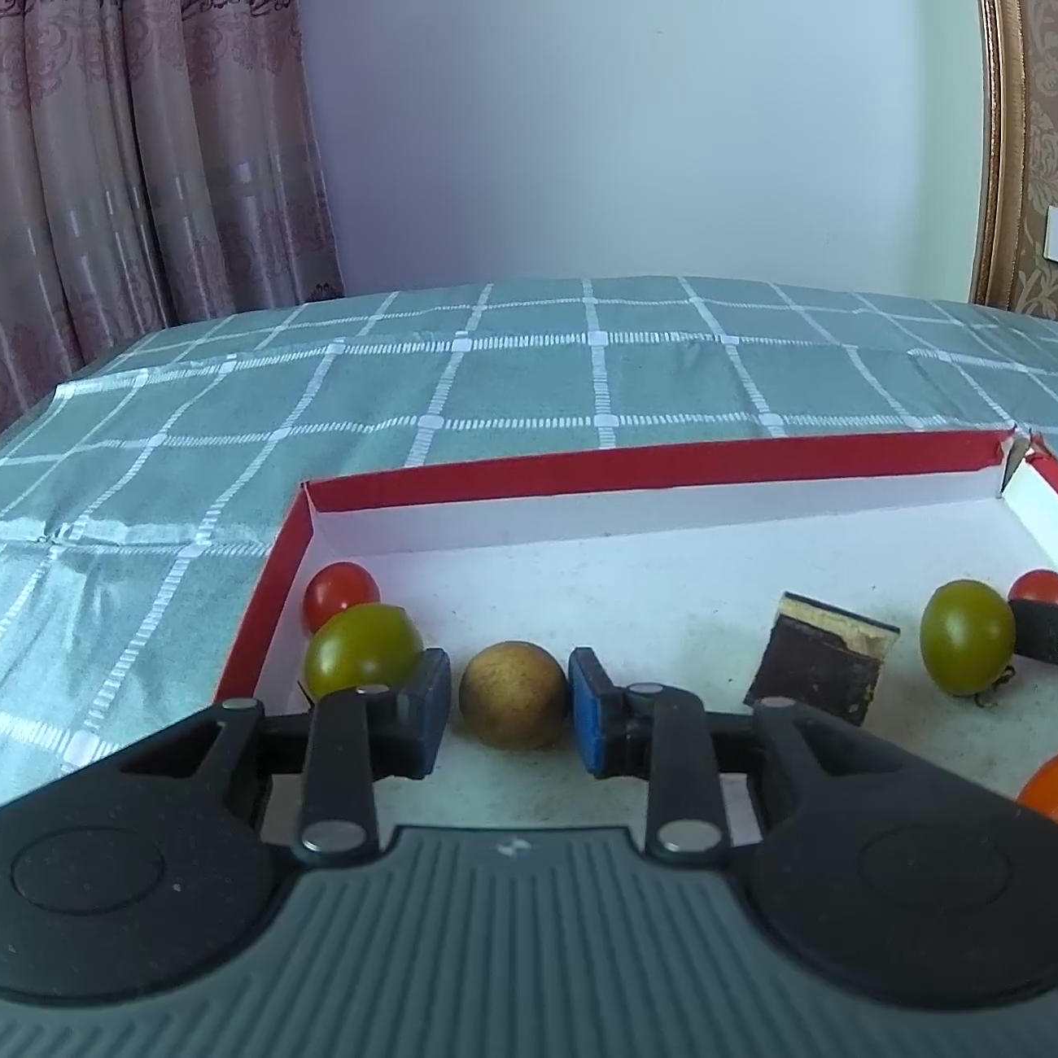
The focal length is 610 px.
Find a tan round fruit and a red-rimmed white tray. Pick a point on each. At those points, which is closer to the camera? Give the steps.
Tan round fruit: pixel (512, 692), depth ≈ 15.0 cm
Red-rimmed white tray: pixel (693, 469), depth ≈ 22.3 cm
Comparison: 15.0 < 22.3
Answer: tan round fruit
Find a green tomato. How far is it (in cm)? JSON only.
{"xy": [361, 656], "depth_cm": 15.7}
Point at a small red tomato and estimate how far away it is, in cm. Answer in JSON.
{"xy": [341, 591], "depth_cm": 18.9}
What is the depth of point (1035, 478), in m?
0.207
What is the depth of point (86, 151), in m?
0.571
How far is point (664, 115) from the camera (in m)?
0.855
